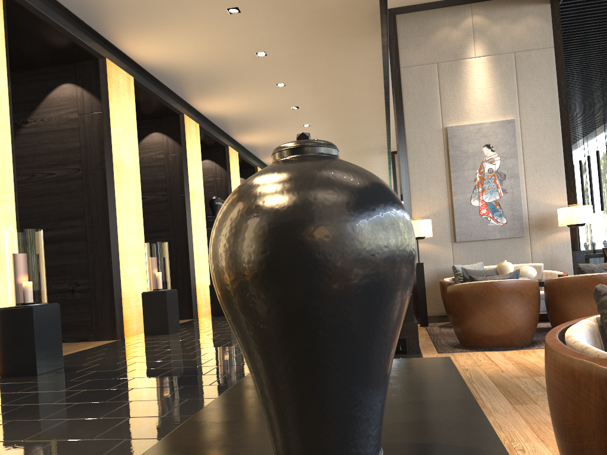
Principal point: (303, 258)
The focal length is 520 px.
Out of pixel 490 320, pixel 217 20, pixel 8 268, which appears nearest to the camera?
pixel 490 320

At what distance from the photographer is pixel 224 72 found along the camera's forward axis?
925 centimetres

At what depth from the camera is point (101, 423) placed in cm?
304

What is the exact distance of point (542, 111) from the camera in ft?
21.8

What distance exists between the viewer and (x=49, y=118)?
7816 millimetres

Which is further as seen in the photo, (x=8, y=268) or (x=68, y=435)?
(x=8, y=268)

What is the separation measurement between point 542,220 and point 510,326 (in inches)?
106

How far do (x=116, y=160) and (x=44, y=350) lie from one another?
12.1 feet

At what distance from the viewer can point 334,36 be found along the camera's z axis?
8.13 m

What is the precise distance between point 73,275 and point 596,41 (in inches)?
339

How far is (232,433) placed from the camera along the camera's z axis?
3.09ft

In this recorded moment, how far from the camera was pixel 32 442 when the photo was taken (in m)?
2.77

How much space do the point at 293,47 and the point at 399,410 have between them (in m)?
8.29

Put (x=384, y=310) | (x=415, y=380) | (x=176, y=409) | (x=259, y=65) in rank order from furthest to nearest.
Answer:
(x=259, y=65), (x=176, y=409), (x=415, y=380), (x=384, y=310)

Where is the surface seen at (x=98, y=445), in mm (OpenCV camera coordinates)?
(-1028, 937, 2634)

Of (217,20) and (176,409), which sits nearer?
(176,409)

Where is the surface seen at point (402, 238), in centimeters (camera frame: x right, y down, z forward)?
(13, -3, 70)

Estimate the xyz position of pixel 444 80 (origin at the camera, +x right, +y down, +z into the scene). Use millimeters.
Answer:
(1843, -2326, 6841)

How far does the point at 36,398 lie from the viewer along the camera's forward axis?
3.89 meters

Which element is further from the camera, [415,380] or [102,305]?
[102,305]

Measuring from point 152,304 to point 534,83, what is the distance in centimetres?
607

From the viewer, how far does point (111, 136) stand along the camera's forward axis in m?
7.77

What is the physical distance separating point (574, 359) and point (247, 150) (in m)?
14.4
